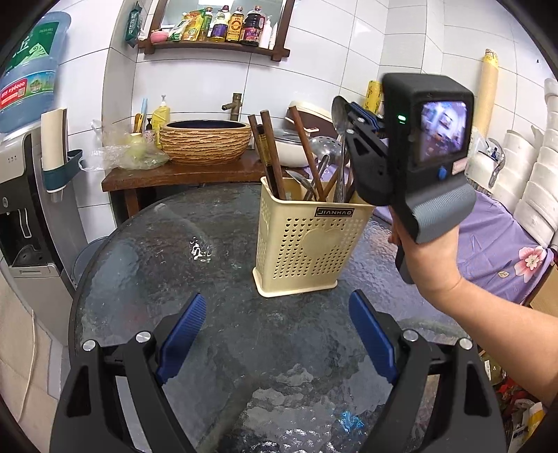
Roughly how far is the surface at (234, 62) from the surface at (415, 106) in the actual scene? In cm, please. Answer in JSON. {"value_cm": 113.9}
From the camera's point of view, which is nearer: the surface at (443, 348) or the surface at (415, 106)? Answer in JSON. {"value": "surface at (443, 348)"}
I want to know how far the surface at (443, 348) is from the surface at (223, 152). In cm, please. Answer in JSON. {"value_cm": 78.8}
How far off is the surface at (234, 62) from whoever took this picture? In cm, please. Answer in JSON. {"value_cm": 81.6}
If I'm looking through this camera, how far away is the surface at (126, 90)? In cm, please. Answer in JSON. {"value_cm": 60.2}
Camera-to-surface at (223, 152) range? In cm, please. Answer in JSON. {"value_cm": 71.5}
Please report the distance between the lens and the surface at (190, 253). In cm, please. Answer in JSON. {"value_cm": 35.5}
